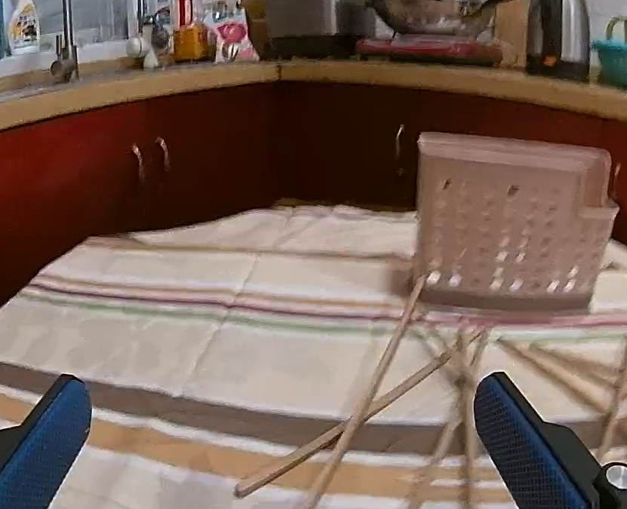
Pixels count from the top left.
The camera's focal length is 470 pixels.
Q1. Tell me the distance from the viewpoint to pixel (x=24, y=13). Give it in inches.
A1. 39.4 inches

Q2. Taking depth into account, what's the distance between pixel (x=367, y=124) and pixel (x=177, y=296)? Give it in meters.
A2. 0.654 meters

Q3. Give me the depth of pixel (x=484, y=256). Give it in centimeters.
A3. 38.0 centimeters

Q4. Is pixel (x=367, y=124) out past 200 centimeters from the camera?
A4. nope

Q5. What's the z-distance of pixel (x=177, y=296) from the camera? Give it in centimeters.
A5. 43.3 centimeters

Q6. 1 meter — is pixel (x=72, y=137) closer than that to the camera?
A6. yep

